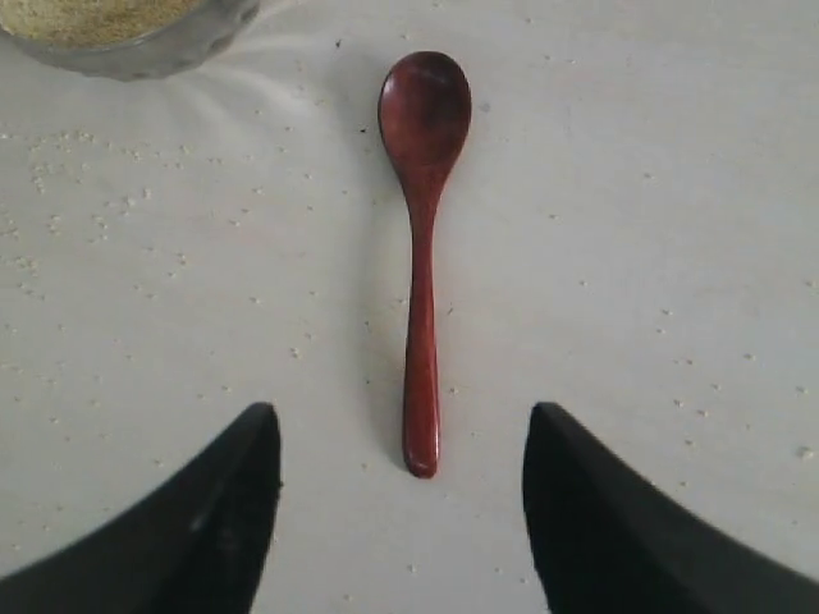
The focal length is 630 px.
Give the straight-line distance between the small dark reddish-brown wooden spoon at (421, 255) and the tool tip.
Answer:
Close to 15.7 centimetres.
